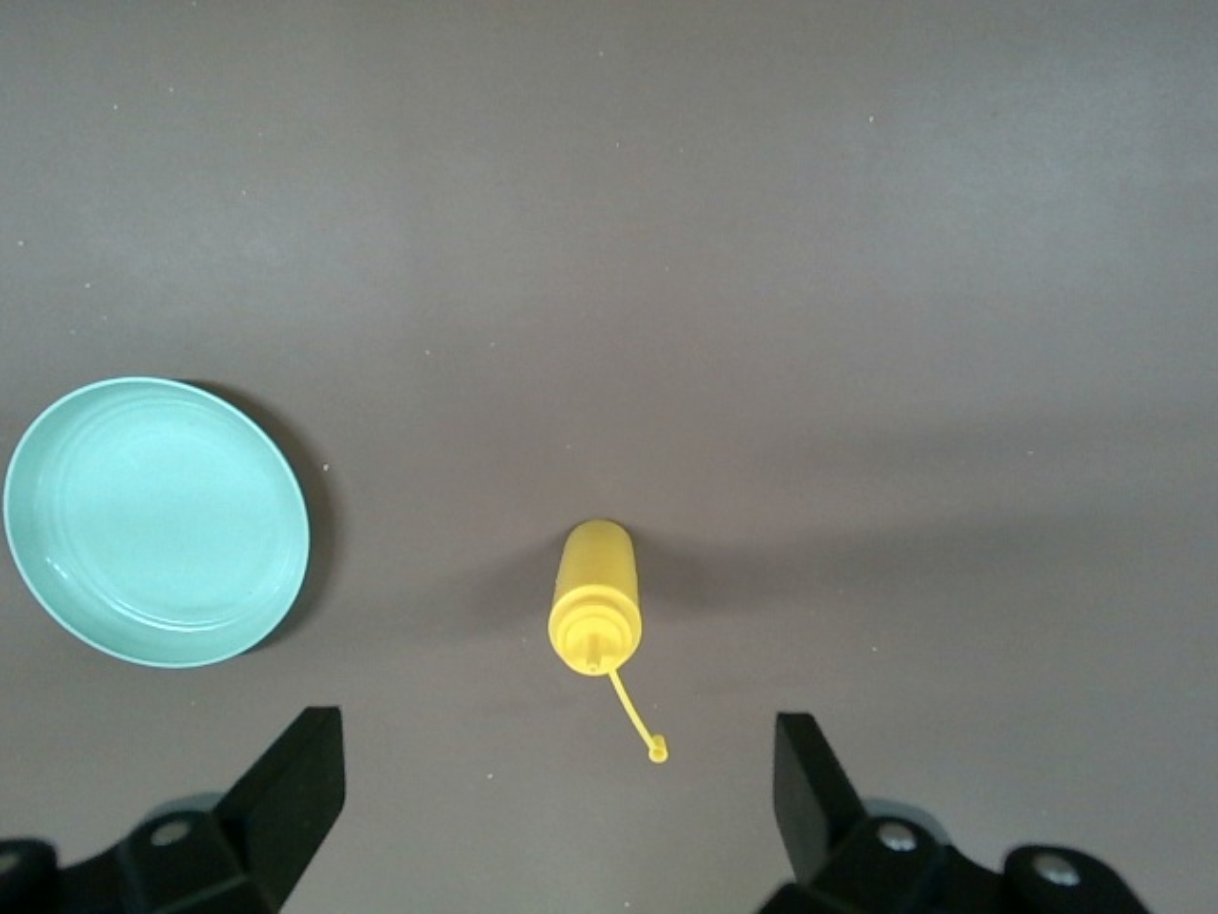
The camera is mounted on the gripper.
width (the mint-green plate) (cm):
19.9
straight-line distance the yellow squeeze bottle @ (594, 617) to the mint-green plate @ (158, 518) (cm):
33.3
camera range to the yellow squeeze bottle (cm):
36.1
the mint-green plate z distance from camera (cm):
49.9
